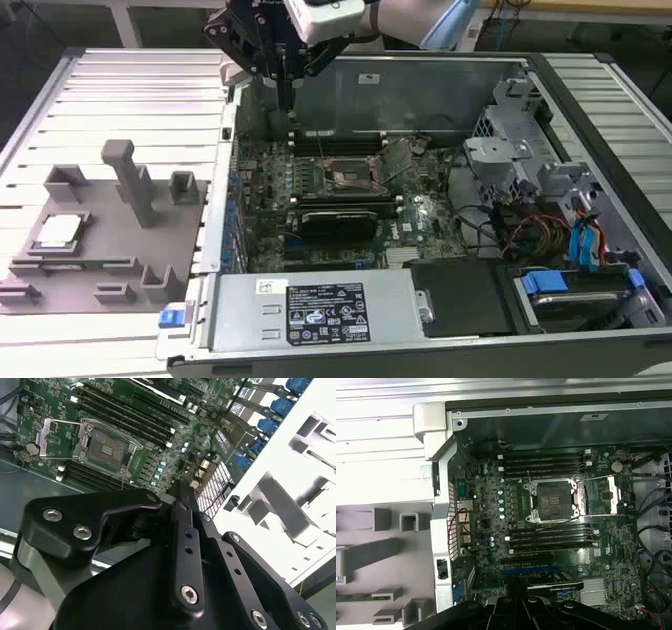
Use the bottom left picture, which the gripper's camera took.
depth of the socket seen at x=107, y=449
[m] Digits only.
0.340
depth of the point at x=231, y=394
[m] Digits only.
0.294
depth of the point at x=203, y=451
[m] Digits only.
0.337
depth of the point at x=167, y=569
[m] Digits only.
0.073
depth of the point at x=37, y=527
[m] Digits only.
0.065
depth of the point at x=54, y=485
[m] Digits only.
0.361
